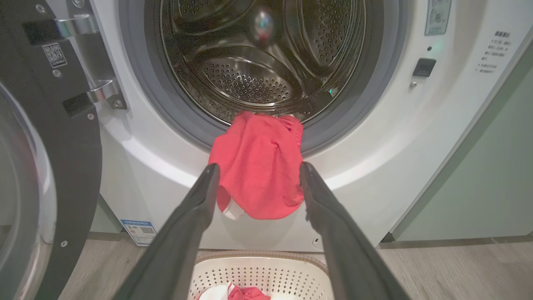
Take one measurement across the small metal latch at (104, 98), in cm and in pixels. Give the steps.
Physical size ~ 3.2 cm
Endpoints: (96, 102), (120, 92)
Size in the image = sqrt((120 - 96)**2 + (102 - 92)**2) = 26 px
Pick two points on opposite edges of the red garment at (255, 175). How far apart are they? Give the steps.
Physical size ~ 16.4 cm
Endpoints: (255, 114), (255, 218)
Size in the image = 218 - 114 = 104 px
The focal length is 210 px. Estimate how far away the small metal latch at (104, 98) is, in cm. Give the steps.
Distance from the camera = focal length * physical size / size in the image = 210 * 3.2 / 26 = 25.8 cm
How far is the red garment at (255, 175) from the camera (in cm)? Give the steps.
Distance from the camera = focal length * physical size / size in the image = 210 * 16.4 / 104 = 33.1 cm
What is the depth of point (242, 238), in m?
0.475
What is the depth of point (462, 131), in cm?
29.1
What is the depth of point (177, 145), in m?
0.335
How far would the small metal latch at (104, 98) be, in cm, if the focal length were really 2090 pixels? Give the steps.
Distance from the camera = focal length * physical size / size in the image = 2090 * 3.2 / 26 = 257.2 cm
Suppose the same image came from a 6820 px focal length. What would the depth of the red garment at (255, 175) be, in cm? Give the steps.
Distance from the camera = focal length * physical size / size in the image = 6820 * 16.4 / 104 = 1075.5 cm
